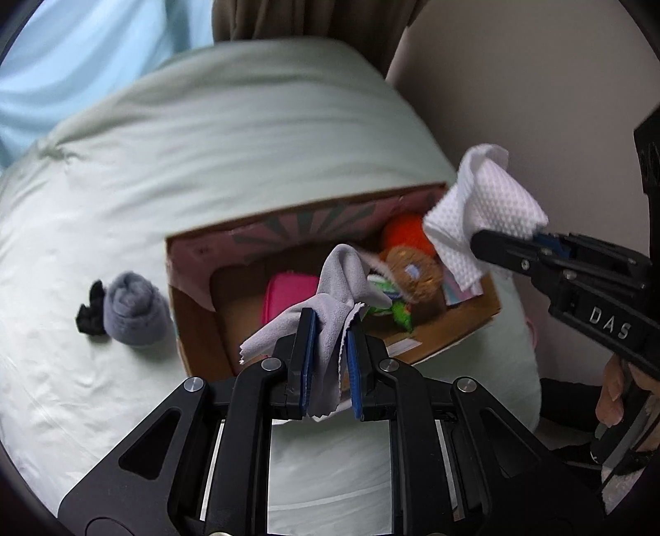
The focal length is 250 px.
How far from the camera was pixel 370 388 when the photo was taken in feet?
0.23

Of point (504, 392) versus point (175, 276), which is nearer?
point (175, 276)

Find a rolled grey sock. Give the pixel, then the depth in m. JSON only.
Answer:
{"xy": [134, 309], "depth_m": 0.202}

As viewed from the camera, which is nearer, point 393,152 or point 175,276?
point 175,276

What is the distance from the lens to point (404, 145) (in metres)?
0.41

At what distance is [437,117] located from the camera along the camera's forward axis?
1.856 ft

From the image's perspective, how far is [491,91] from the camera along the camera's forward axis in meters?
0.39

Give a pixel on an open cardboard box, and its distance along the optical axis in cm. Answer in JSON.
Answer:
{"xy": [198, 330], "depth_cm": 20.8}

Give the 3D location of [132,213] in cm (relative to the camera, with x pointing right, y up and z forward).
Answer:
(-29.3, 6.3, 28.8)

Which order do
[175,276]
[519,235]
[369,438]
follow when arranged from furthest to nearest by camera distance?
[369,438] > [175,276] > [519,235]

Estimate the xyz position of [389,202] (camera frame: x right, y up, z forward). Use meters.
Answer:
(0.064, 0.058, 0.264)

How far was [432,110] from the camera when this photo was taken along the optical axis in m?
0.57

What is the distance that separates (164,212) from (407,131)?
43.3 centimetres

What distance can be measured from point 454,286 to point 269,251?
22.7 centimetres

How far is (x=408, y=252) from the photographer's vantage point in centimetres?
25.8

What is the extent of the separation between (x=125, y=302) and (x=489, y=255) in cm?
31.5

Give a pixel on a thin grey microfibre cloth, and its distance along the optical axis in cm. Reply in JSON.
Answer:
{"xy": [330, 330], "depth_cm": 10.7}

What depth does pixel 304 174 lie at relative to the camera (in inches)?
13.87

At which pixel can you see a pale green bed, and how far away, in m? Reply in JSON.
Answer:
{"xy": [206, 144], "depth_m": 0.342}

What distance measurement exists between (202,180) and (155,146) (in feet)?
0.45

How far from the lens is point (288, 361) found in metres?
0.08
